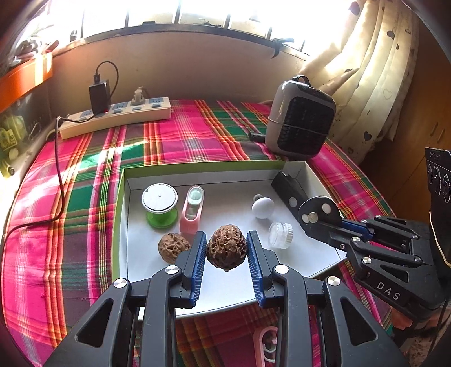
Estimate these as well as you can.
Which way, rightward or leftward in the camera's view, must the walnut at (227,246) be slid to knock into the power strip? leftward
Using clock directions with 12 straight ahead, is the power strip nearer 9 o'clock or 3 o'clock for someone behind the camera facing the same way? 9 o'clock
In a depth image where larger numbers mean farther from the camera, which would have the smaller value, the power strip or the walnut? the walnut
If this scene were split into depth-ordered layers for compositing, would the layer for the power strip sit above the layer for the walnut? no
